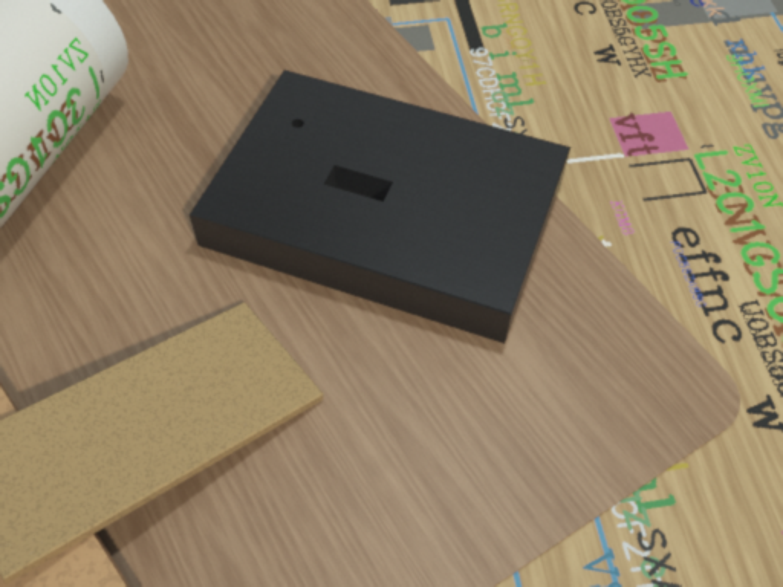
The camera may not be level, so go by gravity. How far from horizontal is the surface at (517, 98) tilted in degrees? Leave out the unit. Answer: 0
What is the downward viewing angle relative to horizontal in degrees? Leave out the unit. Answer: 56
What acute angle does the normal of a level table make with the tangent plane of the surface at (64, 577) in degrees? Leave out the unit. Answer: 90
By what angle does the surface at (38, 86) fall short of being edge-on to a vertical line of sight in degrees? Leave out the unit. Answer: 27
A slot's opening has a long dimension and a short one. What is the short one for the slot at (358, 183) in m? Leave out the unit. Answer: 0.01
